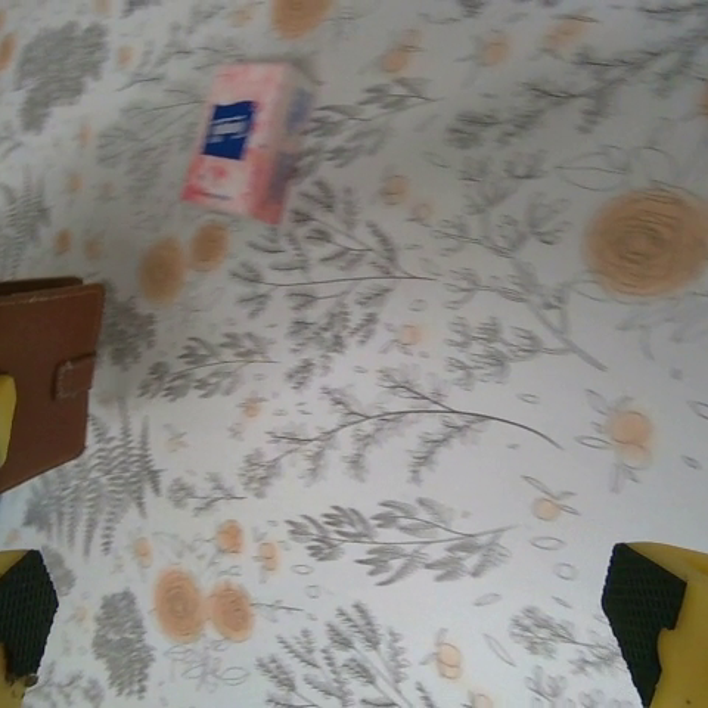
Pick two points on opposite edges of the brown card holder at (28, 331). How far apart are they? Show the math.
True span: about 9.9 cm
Opposite edges: (13, 486), (32, 280)
Span in the image = sqrt((32 - 13)^2 + (486 - 280)^2) = 207 px
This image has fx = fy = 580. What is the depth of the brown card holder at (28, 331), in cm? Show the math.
Depth = focal length * true span / span in the image = 580 * 9.9 / 207 = 27.7 cm
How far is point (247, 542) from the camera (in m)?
0.298
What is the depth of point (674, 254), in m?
0.197
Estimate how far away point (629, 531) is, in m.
0.199
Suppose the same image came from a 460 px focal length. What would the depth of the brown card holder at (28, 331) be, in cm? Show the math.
Depth = focal length * true span / span in the image = 460 * 9.9 / 207 = 22.0 cm
